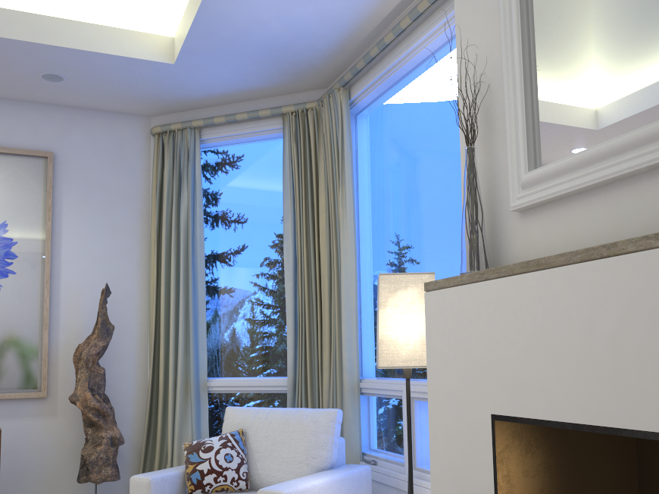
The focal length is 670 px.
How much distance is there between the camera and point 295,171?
3.92 meters

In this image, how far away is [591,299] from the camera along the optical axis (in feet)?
4.35

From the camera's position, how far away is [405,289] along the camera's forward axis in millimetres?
2237

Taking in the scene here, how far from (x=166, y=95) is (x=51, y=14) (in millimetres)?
748

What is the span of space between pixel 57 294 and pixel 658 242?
3.59m

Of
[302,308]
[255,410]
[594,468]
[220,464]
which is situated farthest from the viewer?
[302,308]

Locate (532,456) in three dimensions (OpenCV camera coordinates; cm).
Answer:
(50, 52, 162)

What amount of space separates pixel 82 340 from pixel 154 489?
5.17 ft

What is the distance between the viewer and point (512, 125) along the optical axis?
171 cm

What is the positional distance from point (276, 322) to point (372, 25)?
174 cm

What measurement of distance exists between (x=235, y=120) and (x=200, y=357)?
1.44 metres

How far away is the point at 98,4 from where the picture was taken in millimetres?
3573

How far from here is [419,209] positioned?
3083mm

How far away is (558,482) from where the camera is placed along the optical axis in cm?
164

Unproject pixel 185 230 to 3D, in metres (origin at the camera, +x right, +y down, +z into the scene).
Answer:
(-0.87, -0.10, 4.11)

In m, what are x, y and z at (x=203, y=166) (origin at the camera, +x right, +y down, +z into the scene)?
(-0.80, -0.51, 4.30)

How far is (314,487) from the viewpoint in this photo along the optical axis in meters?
2.52

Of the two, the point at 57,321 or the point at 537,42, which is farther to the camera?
the point at 57,321

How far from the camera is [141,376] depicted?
411cm

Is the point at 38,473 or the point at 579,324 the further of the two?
the point at 38,473

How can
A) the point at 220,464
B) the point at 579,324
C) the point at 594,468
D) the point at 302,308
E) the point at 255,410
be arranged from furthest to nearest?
the point at 302,308 → the point at 255,410 → the point at 220,464 → the point at 594,468 → the point at 579,324

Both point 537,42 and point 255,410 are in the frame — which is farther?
point 255,410

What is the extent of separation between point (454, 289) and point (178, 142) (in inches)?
113
